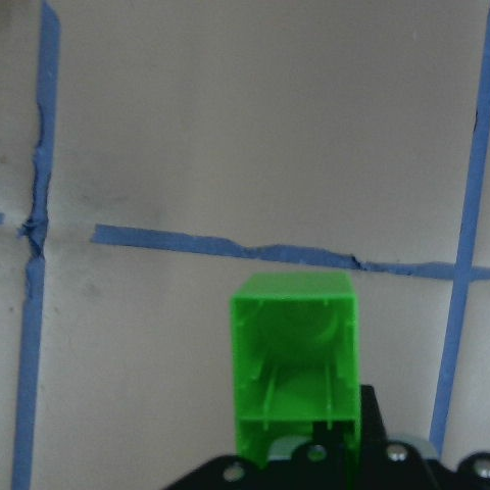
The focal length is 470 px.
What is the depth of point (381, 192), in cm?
27.2
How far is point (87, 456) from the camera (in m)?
0.270
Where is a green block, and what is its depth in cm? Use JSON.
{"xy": [293, 319], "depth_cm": 16.7}
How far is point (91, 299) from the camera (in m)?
0.260
